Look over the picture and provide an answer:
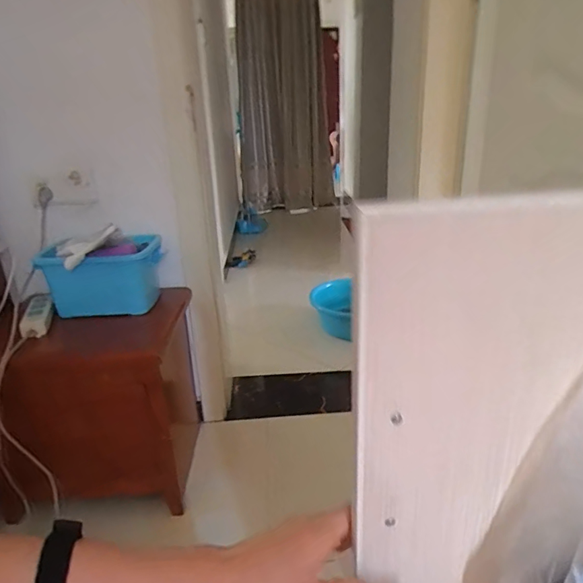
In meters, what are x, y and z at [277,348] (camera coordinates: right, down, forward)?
(-0.069, 0.286, 2.350)

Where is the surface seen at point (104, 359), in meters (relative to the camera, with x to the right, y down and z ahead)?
(-0.417, 0.151, 1.043)

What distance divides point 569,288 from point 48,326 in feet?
3.713

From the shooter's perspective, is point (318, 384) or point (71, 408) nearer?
point (71, 408)

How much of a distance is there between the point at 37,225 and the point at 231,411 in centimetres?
81.5

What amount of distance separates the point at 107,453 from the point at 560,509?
99.7 centimetres

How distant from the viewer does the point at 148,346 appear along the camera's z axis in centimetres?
105.4

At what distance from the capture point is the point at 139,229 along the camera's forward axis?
1.387 meters

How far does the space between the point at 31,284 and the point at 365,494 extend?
42.28 inches

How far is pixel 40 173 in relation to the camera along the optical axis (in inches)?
48.63

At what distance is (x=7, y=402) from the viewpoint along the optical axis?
40.78 inches

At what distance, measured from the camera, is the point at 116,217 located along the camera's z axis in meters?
1.318

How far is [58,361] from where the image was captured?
1.026 metres

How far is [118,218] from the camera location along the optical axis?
4.347 feet

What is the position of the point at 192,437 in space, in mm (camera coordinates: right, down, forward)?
(-312, 464, 1482)

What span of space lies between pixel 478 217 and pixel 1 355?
1.066 metres

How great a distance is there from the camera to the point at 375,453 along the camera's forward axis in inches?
13.44

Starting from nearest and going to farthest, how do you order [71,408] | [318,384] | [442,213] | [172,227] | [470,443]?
[442,213], [470,443], [71,408], [172,227], [318,384]

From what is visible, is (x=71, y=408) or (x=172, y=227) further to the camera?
(x=172, y=227)

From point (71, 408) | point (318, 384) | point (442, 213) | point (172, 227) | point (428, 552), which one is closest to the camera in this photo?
point (442, 213)

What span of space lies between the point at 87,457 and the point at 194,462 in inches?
17.24

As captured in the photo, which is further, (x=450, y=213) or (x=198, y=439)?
(x=198, y=439)

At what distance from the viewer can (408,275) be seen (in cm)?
29.7
